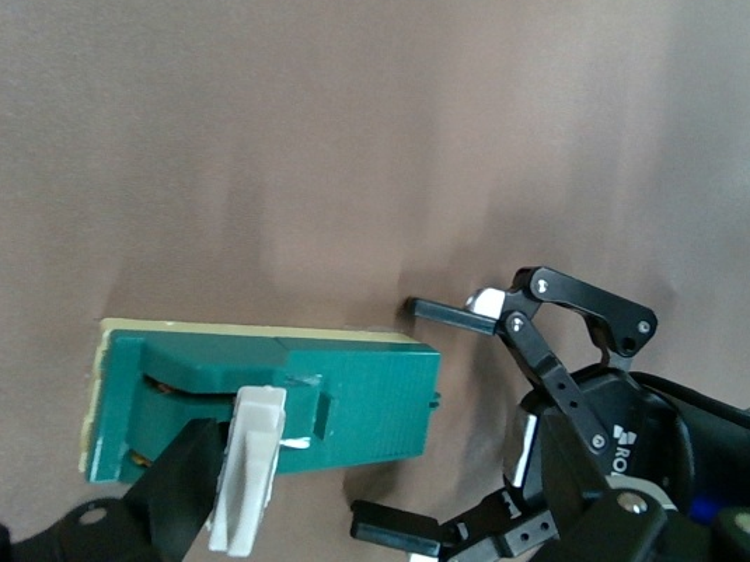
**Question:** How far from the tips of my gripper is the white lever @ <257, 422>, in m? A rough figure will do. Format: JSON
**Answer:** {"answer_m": 0.04}

